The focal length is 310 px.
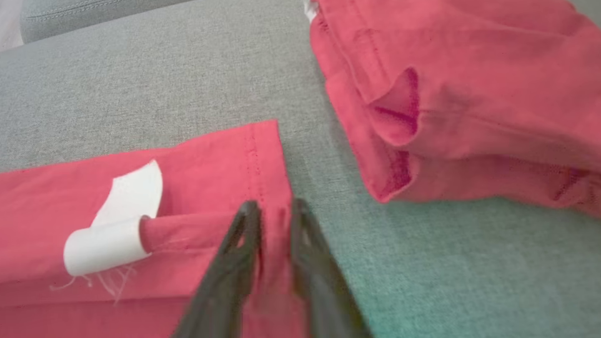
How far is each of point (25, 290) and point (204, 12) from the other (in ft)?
0.779

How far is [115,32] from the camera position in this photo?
0.835ft

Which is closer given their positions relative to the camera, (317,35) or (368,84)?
(368,84)

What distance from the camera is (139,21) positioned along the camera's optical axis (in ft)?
0.866

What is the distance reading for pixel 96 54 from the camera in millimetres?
231

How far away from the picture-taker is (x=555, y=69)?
151 mm

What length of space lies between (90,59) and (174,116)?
0.115m

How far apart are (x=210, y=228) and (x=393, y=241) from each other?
0.078 metres

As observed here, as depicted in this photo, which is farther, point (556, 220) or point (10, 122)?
point (10, 122)

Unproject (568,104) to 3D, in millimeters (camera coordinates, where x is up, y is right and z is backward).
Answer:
(27, 112, -138)

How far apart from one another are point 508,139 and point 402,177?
0.117 ft

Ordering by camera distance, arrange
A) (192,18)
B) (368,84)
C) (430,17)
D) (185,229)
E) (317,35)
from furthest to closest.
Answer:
(192,18) > (317,35) > (430,17) > (368,84) > (185,229)

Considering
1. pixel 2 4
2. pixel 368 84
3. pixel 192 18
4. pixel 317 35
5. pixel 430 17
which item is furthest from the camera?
pixel 2 4

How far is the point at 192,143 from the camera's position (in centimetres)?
14.5

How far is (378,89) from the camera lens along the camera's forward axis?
120 mm

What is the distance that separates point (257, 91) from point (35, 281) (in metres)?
0.143

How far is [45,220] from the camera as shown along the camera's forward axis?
12.0cm

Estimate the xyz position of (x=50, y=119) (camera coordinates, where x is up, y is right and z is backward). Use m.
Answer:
(0.033, -0.162, -0.185)

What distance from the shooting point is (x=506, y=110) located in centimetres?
10.6

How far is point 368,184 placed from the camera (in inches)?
5.00

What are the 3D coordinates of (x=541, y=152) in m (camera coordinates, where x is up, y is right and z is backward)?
(0.006, 0.081, -0.110)

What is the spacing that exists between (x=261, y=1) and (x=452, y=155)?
0.724 ft
